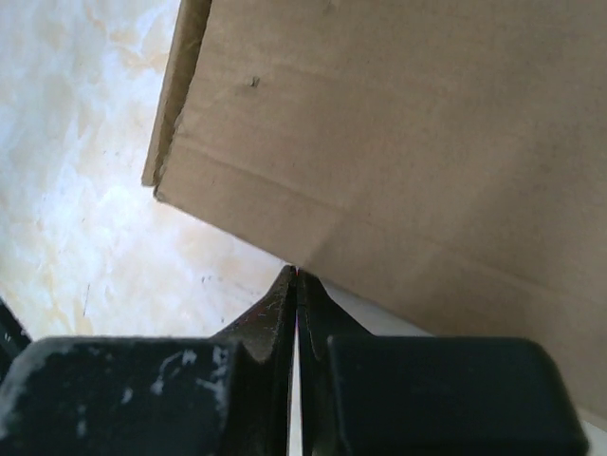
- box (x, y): (409, 142)
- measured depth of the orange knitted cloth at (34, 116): No orange knitted cloth visible.
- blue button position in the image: Can't see any blue button.
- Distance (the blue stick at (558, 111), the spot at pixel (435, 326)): No blue stick in view.
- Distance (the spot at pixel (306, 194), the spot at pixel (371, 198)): 0.022 metres.
